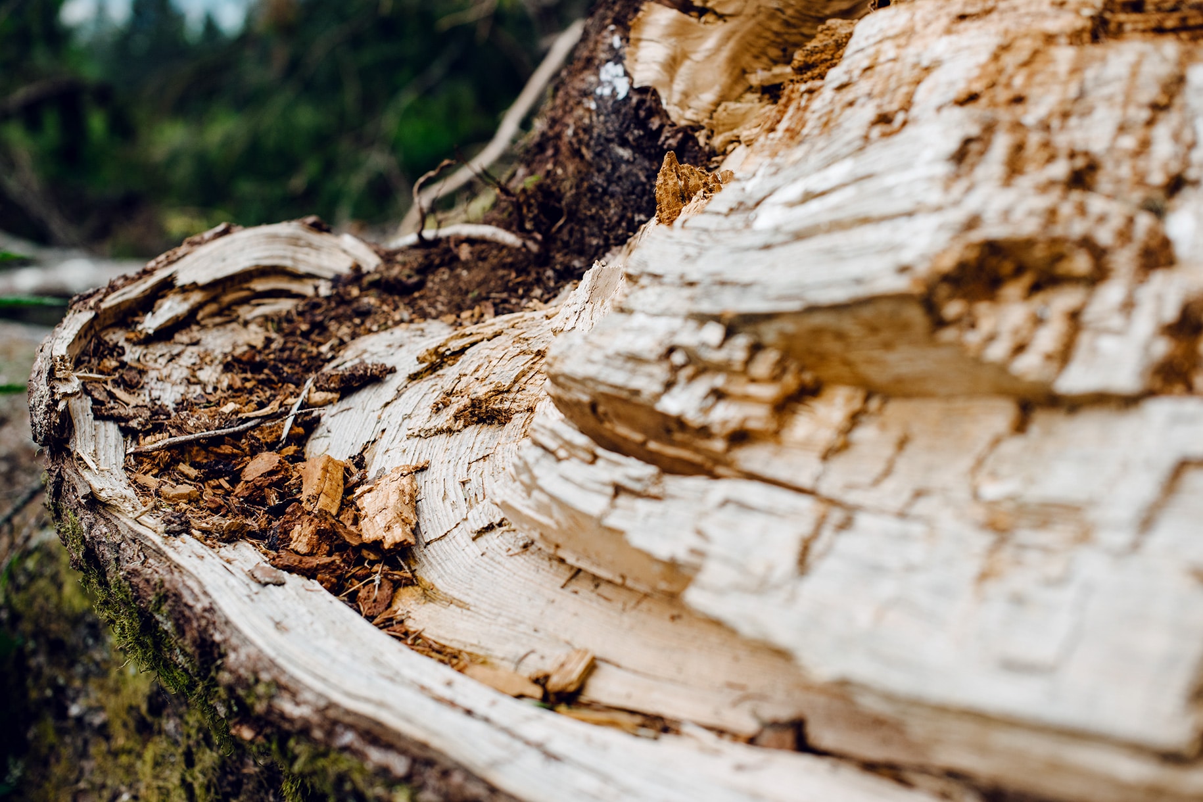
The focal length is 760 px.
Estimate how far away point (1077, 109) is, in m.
0.231
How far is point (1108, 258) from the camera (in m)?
0.211
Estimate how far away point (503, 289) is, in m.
0.442
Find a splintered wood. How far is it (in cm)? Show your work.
Location: (390, 507)
Edges: (382, 545), (402, 465)
Size in the image = √((402 - 382)² + (545 - 465)²) = 82 px
Physical size ≈ 3.5 cm
Distance from the camera = focal length × physical size / size in the image = 760 × 3.5 / 82 = 32.4 cm
